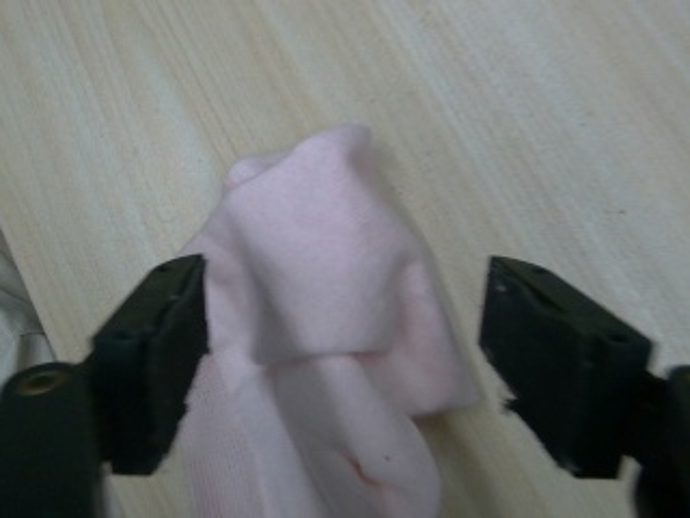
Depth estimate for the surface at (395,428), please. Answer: Its depth is about 4.4 inches.
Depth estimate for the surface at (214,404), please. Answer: Its depth is about 5.2 inches.
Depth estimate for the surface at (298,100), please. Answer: Its depth is about 5.4 inches.
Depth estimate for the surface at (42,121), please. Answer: Its depth is about 5.5 inches.
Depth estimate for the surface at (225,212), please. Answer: Its depth is about 4.8 inches.
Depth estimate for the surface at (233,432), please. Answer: Its depth is about 5.1 inches.
